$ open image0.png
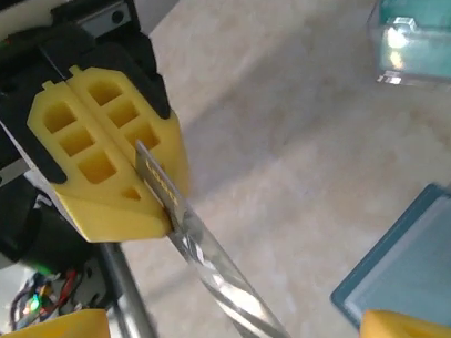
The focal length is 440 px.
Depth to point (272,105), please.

42.4 cm

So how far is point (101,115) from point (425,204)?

21.7 cm

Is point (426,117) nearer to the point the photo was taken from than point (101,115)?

no

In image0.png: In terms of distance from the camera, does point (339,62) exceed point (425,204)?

yes

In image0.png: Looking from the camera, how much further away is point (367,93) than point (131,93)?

19.9 cm

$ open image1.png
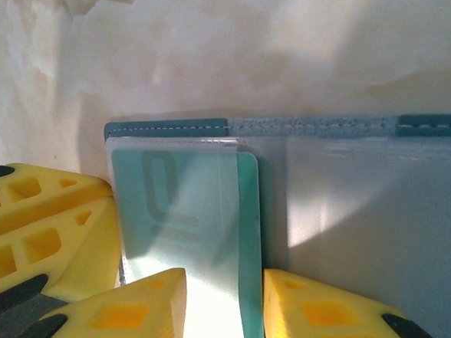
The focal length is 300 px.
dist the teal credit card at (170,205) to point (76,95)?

6.9 cm

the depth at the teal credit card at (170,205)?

9.9 cm

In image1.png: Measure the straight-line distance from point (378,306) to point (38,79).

16.0 cm

